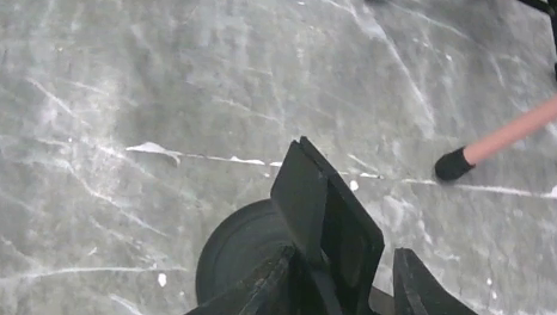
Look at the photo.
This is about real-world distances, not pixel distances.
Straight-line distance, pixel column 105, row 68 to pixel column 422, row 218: 0.242 m.
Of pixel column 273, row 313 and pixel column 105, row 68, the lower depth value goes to pixel column 273, row 313.
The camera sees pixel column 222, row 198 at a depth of 0.360 m.
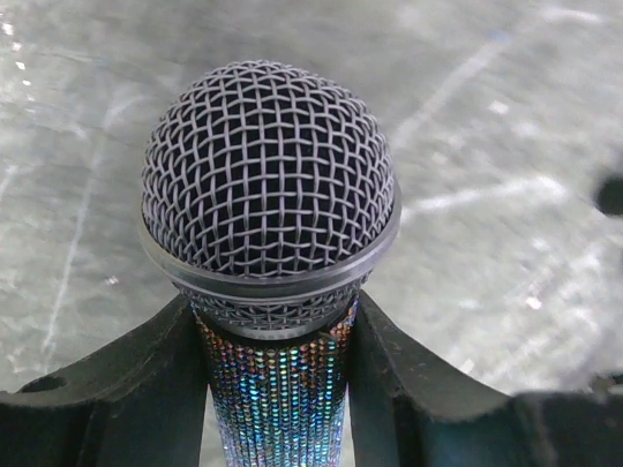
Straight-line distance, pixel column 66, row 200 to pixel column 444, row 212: 0.145 m.
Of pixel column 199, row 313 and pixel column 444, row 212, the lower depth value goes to pixel column 199, row 313.
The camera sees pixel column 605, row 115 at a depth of 0.216 m.
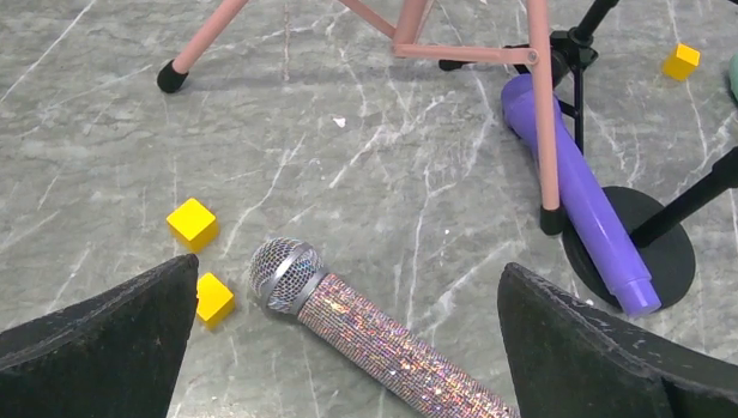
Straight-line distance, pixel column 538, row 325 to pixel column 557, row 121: 0.375 m.
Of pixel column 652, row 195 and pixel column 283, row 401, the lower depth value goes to pixel column 283, row 401.
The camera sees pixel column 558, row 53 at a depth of 0.446 m.
